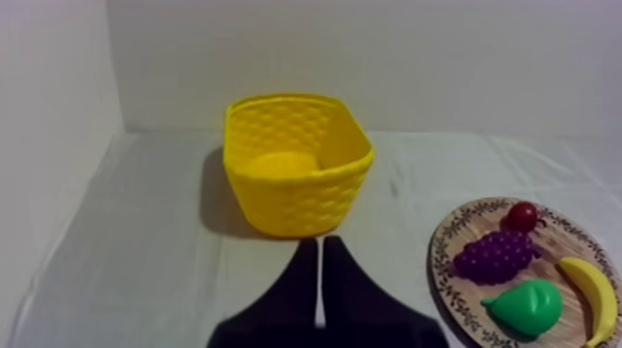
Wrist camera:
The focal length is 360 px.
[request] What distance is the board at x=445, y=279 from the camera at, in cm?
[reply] 41.5 centimetres
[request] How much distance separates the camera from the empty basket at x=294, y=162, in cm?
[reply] 62.2 centimetres
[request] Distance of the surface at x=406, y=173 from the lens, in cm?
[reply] 61.9 centimetres
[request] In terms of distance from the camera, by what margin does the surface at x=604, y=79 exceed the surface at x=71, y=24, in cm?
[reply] 23.7 centimetres
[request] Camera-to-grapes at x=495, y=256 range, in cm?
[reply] 39.6 centimetres
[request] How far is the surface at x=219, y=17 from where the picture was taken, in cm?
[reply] 58.8 centimetres
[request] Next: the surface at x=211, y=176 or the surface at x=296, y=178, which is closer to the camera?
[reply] The surface at x=296, y=178
